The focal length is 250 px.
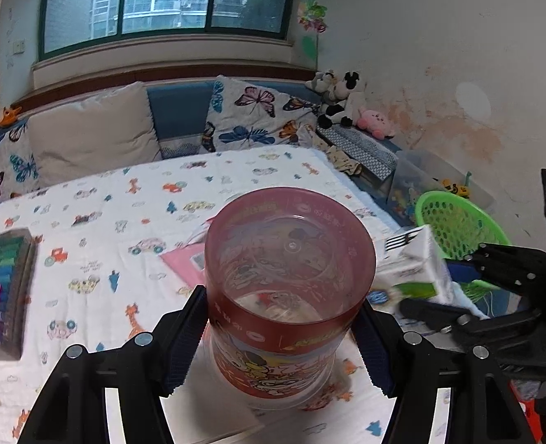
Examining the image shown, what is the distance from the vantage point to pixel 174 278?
289 mm

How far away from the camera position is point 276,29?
67.24 inches

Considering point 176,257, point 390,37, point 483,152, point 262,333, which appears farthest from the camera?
point 390,37

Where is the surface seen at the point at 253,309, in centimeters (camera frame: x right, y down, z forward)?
(-0.5, 2.3, 6.3)

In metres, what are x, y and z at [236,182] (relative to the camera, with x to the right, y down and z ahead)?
(-0.070, -0.075, 0.476)

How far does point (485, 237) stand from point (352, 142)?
899 mm

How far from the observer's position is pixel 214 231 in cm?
7.8

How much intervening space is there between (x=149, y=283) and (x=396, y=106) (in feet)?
4.483

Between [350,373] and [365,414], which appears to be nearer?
[365,414]

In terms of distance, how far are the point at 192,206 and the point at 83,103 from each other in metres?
0.893

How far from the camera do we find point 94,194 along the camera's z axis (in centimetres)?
39.0

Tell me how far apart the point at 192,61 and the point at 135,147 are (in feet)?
2.867

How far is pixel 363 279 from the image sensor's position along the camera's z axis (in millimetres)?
70

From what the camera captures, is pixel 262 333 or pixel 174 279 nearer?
pixel 262 333

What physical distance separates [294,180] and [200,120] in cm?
84.1

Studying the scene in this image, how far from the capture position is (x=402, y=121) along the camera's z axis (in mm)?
1134

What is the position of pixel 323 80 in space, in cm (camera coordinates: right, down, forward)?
(29.1, -82.4, 129.8)

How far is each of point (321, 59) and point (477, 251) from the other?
178.0 centimetres

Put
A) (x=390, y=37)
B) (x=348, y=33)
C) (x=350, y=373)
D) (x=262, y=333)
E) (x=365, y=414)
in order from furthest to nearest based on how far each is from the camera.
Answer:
(x=348, y=33) → (x=390, y=37) → (x=350, y=373) → (x=365, y=414) → (x=262, y=333)

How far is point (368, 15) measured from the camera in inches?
41.45

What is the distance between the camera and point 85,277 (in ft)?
0.862

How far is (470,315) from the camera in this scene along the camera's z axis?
11.4 cm

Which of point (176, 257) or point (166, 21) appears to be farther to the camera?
point (166, 21)
